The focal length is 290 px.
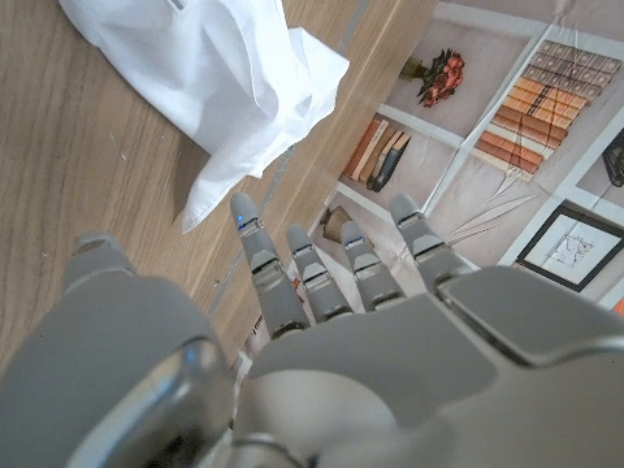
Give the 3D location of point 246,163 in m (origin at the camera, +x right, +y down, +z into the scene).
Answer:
(-0.058, -0.056, 0.246)

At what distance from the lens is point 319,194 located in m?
0.62

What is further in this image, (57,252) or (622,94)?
(622,94)

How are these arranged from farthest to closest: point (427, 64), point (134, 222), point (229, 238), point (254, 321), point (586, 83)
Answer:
1. point (254, 321)
2. point (427, 64)
3. point (586, 83)
4. point (229, 238)
5. point (134, 222)

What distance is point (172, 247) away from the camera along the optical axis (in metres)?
0.34

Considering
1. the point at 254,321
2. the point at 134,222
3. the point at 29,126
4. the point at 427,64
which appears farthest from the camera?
the point at 254,321

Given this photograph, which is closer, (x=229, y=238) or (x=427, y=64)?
(x=229, y=238)

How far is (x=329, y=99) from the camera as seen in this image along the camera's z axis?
0.45 metres

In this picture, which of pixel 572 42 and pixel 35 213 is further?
pixel 572 42

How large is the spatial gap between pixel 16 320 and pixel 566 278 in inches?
28.74

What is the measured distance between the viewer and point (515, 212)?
21.19 inches

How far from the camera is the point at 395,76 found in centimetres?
61.6

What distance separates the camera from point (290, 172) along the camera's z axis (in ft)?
1.56

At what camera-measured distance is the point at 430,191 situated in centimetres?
58.9

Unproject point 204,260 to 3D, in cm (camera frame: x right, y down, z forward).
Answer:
(-15.9, 3.6, 40.8)

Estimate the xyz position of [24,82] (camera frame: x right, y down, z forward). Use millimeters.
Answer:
(-166, -80, 154)

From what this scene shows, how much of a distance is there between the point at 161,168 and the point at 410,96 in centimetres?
52.4

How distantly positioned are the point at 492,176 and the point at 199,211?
0.52 metres

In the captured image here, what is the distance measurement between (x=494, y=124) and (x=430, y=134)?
10.1cm

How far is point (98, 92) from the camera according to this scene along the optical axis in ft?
0.62

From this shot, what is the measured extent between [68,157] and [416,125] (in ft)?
1.89

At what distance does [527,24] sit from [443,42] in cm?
12.5

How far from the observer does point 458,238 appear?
0.57 metres
